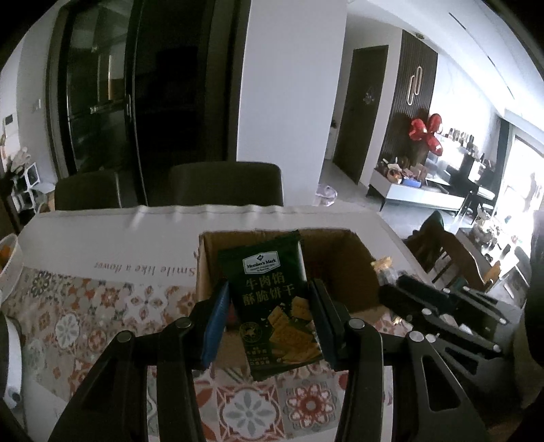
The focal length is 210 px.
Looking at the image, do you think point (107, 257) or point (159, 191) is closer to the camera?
point (107, 257)

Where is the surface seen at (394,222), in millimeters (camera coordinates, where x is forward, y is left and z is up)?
(2055, -1411, 100)

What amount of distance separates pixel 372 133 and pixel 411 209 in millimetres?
1130

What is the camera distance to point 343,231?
0.317 meters

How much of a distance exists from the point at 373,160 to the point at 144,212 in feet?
8.584

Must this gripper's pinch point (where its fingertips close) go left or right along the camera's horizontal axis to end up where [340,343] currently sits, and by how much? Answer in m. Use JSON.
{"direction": "right", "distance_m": 0.029}

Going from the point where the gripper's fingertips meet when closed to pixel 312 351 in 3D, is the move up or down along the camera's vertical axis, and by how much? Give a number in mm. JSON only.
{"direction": "down", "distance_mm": 36}

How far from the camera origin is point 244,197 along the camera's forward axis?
64.2 cm

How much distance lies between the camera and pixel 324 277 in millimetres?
380

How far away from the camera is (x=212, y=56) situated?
952 millimetres

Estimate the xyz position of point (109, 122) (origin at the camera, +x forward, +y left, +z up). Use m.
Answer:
(1.020, 1.149, 0.778)

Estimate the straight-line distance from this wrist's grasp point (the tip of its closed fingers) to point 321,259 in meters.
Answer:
0.234

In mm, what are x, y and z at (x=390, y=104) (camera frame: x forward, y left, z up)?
(1812, -1420, 1488)

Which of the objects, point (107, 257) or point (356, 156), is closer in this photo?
point (107, 257)

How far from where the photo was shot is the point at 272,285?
114 millimetres

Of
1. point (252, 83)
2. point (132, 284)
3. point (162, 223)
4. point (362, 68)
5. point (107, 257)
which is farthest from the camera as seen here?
point (362, 68)

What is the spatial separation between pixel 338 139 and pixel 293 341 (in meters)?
3.652

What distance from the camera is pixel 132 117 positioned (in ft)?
3.406

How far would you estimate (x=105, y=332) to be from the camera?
0.260 metres

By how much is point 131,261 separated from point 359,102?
3.338 m

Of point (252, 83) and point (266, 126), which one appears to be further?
point (266, 126)

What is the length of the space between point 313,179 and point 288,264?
1.450 meters

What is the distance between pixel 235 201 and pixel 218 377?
499 millimetres

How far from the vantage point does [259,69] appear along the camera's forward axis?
0.937 m

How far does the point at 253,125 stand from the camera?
3.818 ft

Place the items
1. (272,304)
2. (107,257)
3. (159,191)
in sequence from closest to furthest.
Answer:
(272,304) < (107,257) < (159,191)

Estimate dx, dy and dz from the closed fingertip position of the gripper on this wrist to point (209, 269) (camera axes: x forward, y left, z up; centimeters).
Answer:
(17.8, 9.1, -2.4)
